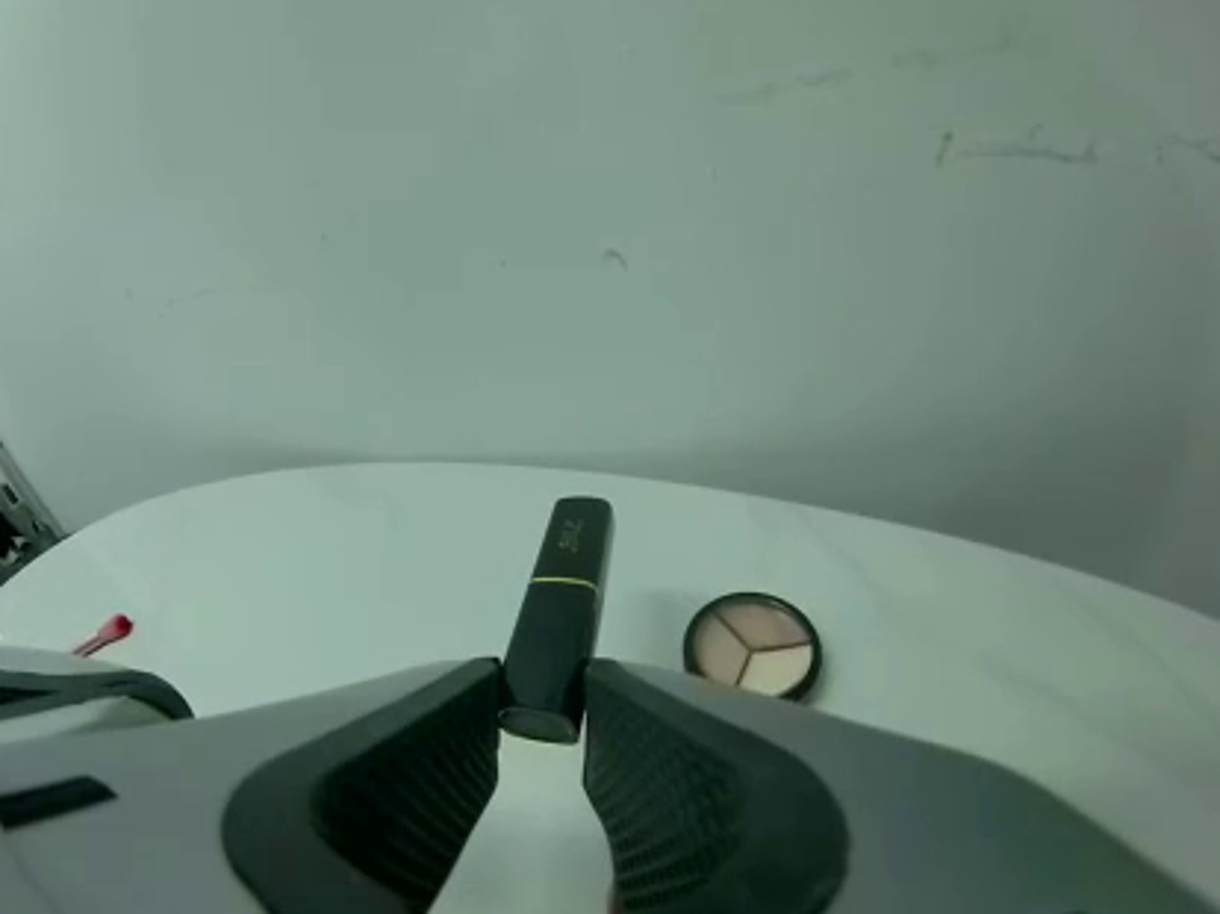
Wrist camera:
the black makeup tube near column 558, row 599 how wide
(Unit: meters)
0.021 m.
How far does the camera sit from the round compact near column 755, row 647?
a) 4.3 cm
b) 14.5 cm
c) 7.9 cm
b) 14.5 cm
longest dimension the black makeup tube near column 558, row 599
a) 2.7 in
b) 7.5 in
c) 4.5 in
a) 2.7 in
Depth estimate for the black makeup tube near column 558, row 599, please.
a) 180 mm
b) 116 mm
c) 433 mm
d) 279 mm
b) 116 mm
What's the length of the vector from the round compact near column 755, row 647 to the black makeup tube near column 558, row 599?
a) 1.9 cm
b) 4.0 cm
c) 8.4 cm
c) 8.4 cm
